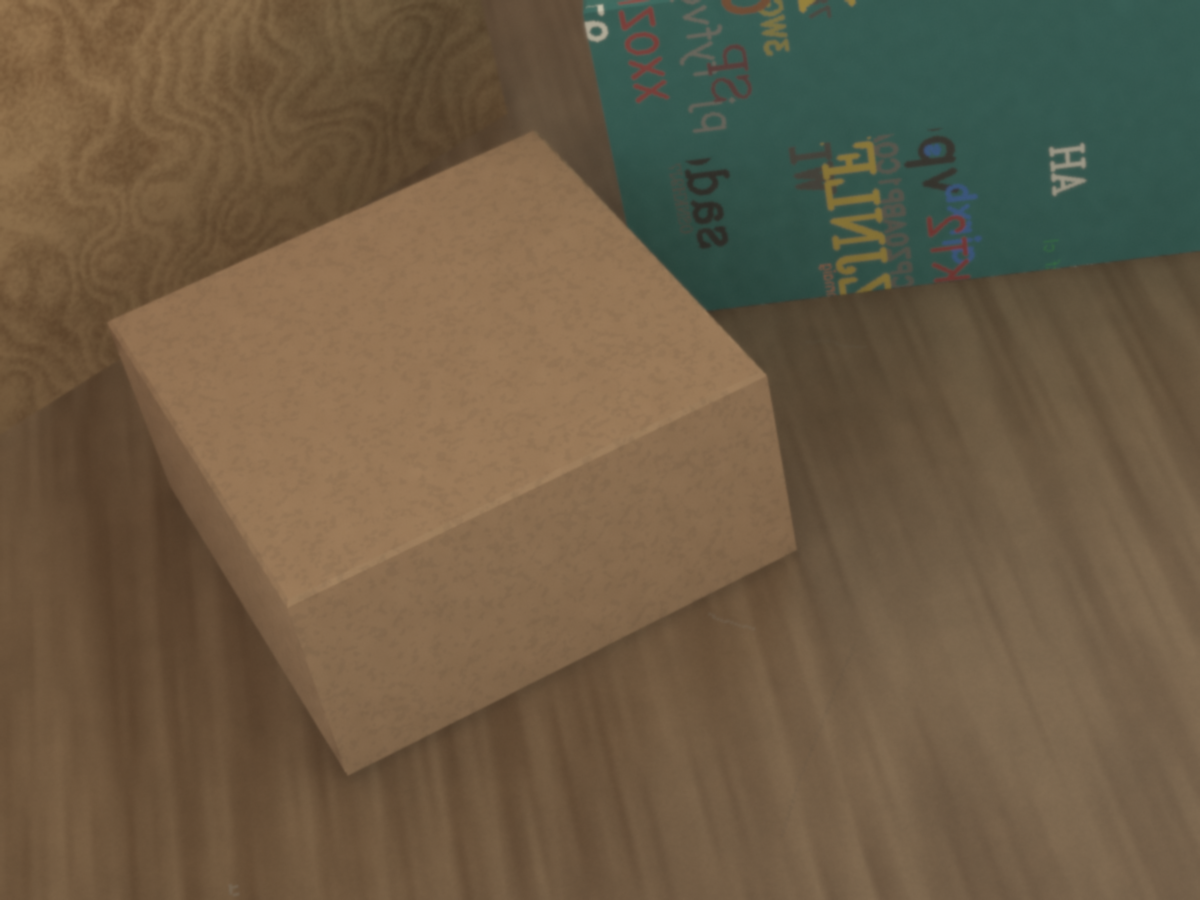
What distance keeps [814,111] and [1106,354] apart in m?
0.072

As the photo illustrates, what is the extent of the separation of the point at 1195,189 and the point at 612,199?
0.409 feet

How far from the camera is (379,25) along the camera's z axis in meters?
0.566

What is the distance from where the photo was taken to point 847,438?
506 mm

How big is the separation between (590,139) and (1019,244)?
0.109 metres

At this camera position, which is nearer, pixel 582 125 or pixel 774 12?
pixel 774 12

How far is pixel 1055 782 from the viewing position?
1.438 ft

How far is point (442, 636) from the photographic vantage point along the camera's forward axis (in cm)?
45.6

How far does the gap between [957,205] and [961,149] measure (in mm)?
13

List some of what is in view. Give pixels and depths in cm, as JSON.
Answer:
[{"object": "box", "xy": [457, 443], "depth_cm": 45.7}]

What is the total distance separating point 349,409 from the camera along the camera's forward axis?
0.468 metres

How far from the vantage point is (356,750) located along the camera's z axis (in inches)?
18.19

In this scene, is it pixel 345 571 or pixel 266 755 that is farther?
pixel 266 755

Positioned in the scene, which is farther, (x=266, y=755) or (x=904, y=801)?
(x=266, y=755)

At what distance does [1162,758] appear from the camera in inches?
17.25

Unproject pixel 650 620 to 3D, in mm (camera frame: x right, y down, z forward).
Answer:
(9, 30, 478)

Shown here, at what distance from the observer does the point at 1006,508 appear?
0.486 metres

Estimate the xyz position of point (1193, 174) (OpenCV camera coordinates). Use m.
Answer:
(0.113, -0.053, 0.514)
